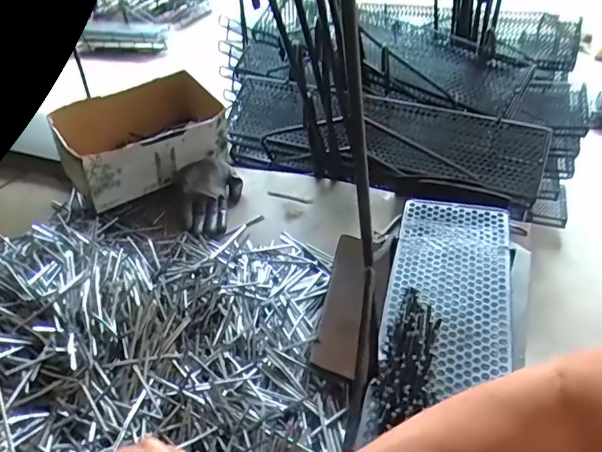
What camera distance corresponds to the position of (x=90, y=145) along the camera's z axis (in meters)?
0.981

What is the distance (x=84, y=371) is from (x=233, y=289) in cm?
21.0

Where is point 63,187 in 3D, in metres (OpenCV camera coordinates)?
(-0.454, -0.073, 0.962)

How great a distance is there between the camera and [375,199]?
2.875ft

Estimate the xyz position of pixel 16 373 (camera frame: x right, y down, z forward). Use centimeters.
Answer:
(-32.4, 16.8, 57.5)

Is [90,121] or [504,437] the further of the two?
[90,121]

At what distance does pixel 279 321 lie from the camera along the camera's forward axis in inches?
26.55

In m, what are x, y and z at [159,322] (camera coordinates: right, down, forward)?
(-0.177, 0.120, 0.629)

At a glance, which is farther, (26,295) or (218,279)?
(218,279)

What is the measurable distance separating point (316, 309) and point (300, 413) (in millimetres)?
157

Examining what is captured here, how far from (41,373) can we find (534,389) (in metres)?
0.521

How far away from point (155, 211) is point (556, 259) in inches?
47.21

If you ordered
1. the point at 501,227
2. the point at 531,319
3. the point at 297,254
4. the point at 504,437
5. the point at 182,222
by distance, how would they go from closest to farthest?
the point at 504,437 → the point at 501,227 → the point at 297,254 → the point at 182,222 → the point at 531,319

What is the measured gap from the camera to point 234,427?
537 mm

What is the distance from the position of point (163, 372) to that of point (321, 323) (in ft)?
0.674

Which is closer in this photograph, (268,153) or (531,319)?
(268,153)

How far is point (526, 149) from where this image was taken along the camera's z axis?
92.5 centimetres

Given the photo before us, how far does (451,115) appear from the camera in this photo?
3.232 feet

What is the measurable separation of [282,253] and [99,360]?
31.1 centimetres

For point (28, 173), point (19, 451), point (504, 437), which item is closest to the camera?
point (504, 437)

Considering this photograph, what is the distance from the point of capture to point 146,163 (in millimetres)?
853

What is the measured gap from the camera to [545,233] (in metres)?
1.522

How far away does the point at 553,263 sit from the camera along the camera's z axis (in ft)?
4.920
